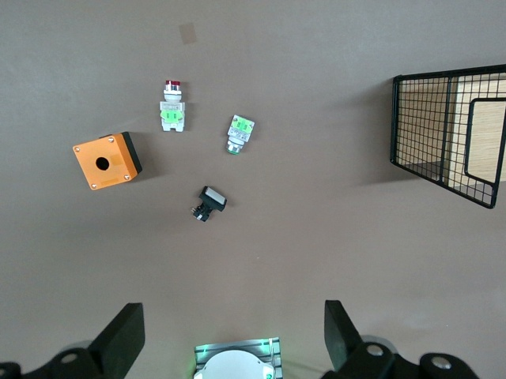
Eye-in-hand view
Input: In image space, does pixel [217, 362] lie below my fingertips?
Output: yes
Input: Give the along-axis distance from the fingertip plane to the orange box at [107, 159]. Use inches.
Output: 13.4
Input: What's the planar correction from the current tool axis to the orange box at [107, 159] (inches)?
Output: 9.0 left, then 3.4 up
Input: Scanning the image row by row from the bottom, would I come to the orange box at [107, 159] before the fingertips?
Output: no
